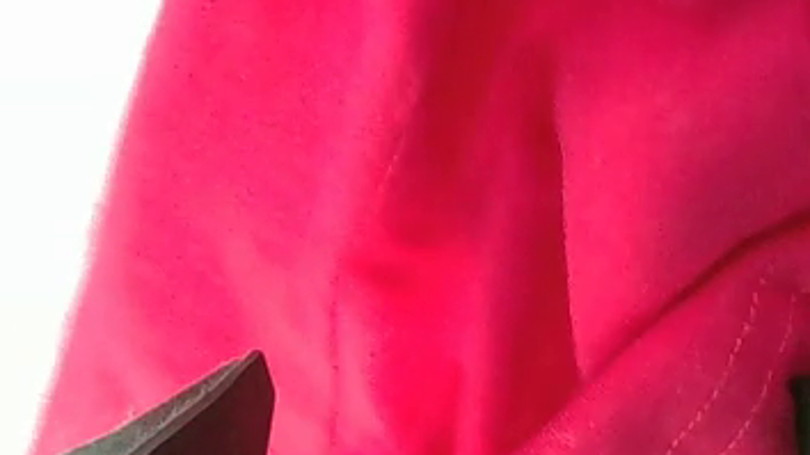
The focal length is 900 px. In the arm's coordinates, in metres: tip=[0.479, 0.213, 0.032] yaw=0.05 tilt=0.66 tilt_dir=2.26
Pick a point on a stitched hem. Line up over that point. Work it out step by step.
Stitched hem: pixel (715, 417)
Spot straight below the gripper: (515, 382)
Error right in the picture ≈ 0.035 m
Error up in the picture ≈ 0.005 m (measured parallel to the ground, though from here the point appears below the landing spot)
Picture right, in the arm's axes = (cos(yaw), sin(yaw)) = (cos(0.05), sin(0.05)) = (0.999, 0.050)
Picture up, in the arm's axes = (-sin(yaw), cos(yaw)) = (-0.050, 0.999)
Move = error right × picture right + error up × picture up = 0.035 × (0.999, 0.050) + 0.005 × (-0.050, 0.999) = (0.035, 0.007) m
New position = tip + move = (0.479, 0.213) + (0.035, 0.007) = (0.514, 0.220) m
Distance to move = √(0.035² + 0.007²) = 0.036 m
Lined up before the move (within 0.02 m)? 0.036 ≥ 0.02, so no
